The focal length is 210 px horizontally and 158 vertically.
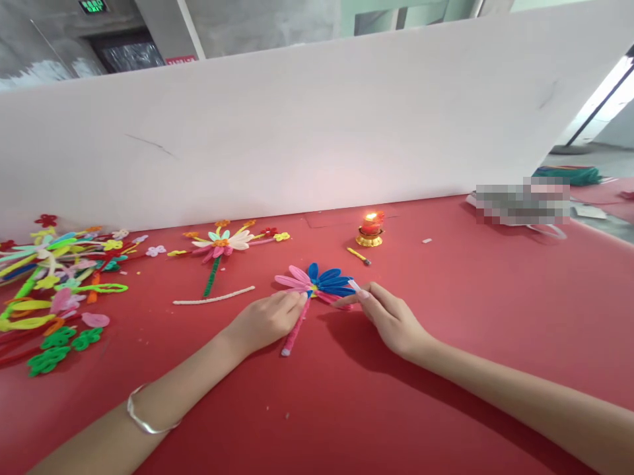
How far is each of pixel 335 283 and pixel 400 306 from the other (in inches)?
4.96

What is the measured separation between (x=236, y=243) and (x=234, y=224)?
11.4 cm

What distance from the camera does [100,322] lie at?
319 millimetres

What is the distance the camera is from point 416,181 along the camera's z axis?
24.05 inches

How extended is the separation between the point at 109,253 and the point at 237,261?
0.309m

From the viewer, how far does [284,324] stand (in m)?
0.258

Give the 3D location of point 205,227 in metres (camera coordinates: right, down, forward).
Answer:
(-0.301, -0.037, 0.547)

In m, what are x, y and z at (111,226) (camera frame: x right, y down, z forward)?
(-0.586, -0.042, 0.547)

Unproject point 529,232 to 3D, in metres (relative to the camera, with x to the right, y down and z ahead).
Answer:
(0.424, -0.012, 0.482)

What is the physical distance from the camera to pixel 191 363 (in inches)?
8.98

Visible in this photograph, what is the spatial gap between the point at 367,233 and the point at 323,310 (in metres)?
0.215

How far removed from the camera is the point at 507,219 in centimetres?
90.9

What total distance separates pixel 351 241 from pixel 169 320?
1.280ft

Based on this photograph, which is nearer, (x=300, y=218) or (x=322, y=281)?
(x=322, y=281)

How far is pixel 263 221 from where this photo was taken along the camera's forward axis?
56.1cm

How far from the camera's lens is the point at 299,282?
0.365 metres

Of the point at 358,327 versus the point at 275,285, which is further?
the point at 275,285

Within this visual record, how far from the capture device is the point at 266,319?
254 millimetres

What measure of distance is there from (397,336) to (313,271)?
19.0 cm

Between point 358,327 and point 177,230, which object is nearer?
point 358,327

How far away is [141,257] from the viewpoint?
463 mm
